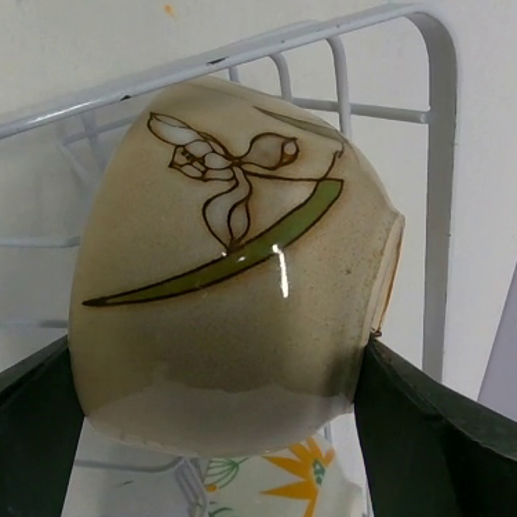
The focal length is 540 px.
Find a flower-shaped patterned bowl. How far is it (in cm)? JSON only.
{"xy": [237, 259], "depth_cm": 12.0}
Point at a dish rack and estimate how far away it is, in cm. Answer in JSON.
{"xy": [91, 119], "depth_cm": 21.1}
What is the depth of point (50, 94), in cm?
19.9
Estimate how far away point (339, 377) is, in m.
0.131
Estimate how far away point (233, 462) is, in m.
0.212
